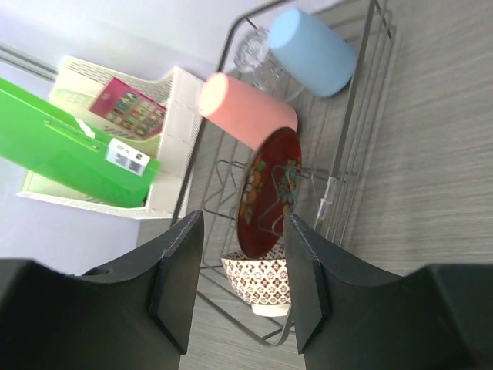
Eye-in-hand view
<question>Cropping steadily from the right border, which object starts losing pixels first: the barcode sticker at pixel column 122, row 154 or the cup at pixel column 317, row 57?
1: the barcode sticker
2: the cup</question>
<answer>2: the cup</answer>
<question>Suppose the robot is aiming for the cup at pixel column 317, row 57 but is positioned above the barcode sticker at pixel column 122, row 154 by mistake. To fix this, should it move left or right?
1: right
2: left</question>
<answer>1: right</answer>
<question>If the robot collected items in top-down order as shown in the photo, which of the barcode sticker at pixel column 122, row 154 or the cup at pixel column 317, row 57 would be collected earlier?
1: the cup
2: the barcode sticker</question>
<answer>1: the cup</answer>
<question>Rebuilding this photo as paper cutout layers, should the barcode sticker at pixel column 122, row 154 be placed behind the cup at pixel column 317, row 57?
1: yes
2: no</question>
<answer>1: yes</answer>
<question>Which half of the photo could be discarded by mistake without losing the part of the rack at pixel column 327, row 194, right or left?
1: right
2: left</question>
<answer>2: left</answer>
